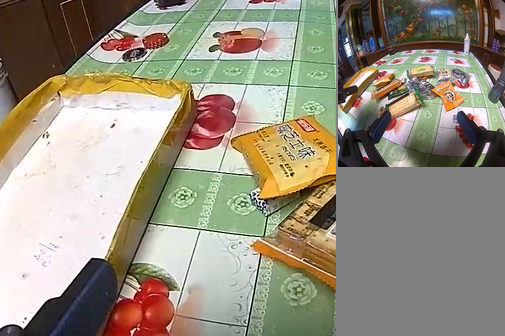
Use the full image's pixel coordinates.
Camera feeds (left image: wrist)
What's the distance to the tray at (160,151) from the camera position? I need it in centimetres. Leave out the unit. 26.6
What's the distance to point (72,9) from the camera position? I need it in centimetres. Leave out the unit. 138.5
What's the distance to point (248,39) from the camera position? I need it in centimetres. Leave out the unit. 45.1
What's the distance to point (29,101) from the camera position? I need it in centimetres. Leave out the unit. 36.0
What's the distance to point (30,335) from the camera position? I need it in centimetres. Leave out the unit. 7.5
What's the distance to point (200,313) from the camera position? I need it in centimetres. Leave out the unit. 20.2
